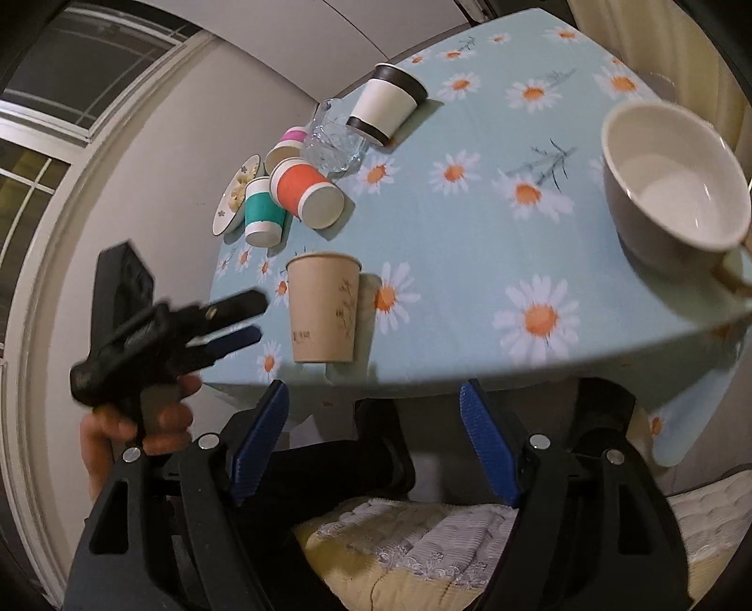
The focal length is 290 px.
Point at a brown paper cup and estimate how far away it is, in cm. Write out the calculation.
Pixel: (322, 278)
Edges: (323, 252), (323, 362)
Apparent size = 362 - 252 = 110 px
Actual size: about 8.8 cm
Depth = focal length * actual size / apparent size = 290 * 8.8 / 110 = 23.2 cm
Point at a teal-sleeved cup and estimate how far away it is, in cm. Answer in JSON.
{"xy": [264, 217], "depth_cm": 37.2}
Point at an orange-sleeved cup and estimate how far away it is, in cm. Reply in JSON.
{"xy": [299, 187], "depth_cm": 29.7}
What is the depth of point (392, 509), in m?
0.422
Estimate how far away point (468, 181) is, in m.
0.226
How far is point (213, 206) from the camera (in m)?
0.863
